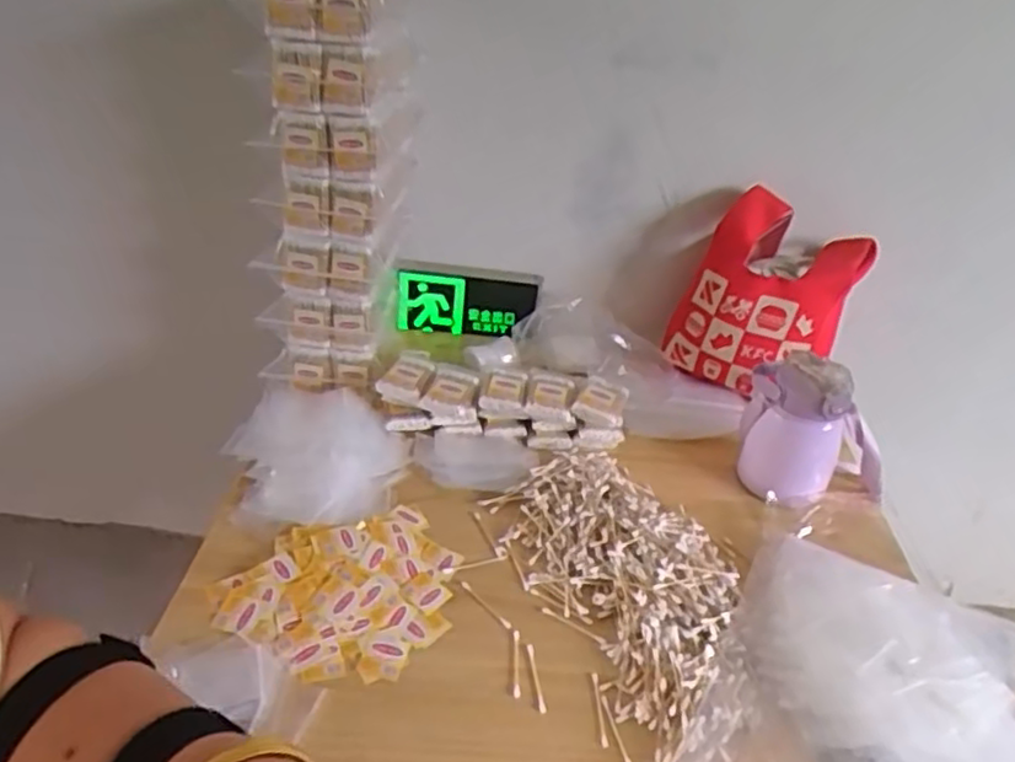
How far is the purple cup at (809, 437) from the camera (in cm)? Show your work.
Opposite edges: (798, 350), (798, 505)
Real size ≈ 18.2 cm
Size in pixels = 505 - 350 = 155 px
Focal length ≈ 770 px
Distance = focal length · real size / size in pixels = 770 · 18.2 / 155 = 90.4 cm
